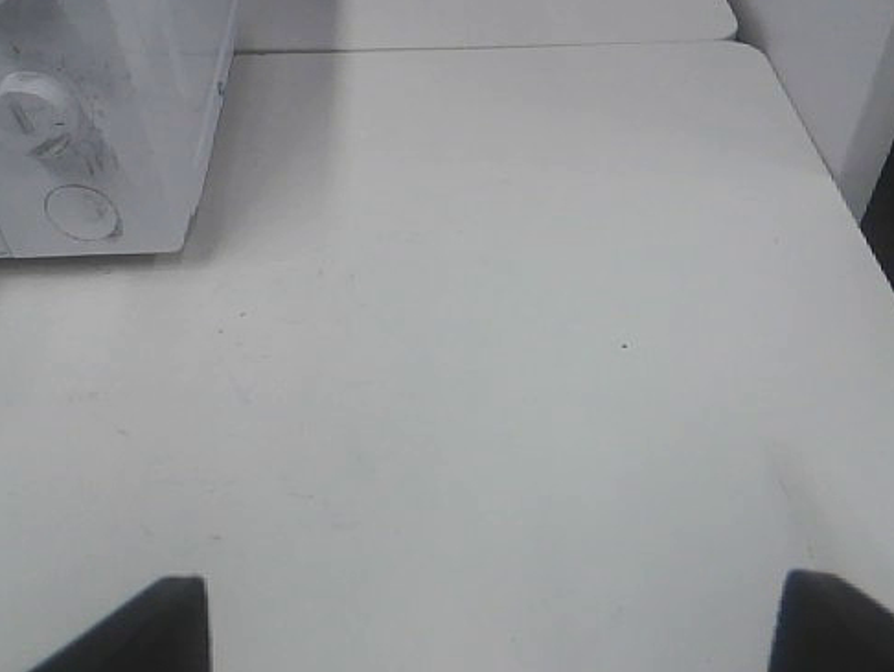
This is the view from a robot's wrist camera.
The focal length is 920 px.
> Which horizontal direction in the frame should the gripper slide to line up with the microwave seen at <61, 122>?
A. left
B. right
A.
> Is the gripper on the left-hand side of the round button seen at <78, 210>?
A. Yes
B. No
B.
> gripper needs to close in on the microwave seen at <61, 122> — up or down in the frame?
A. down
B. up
B.
